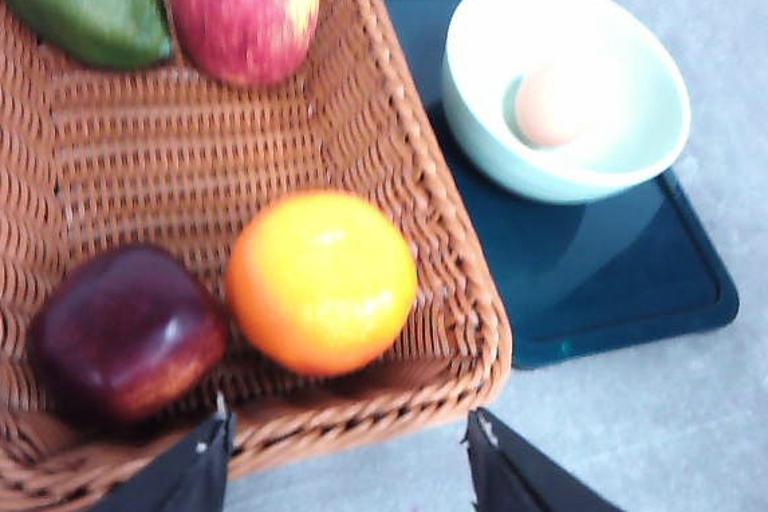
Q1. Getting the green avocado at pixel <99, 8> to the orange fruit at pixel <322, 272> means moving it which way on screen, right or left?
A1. Right

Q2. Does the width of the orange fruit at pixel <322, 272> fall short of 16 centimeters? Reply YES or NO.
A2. YES

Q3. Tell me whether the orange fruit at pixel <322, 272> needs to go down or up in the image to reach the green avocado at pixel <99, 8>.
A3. Up

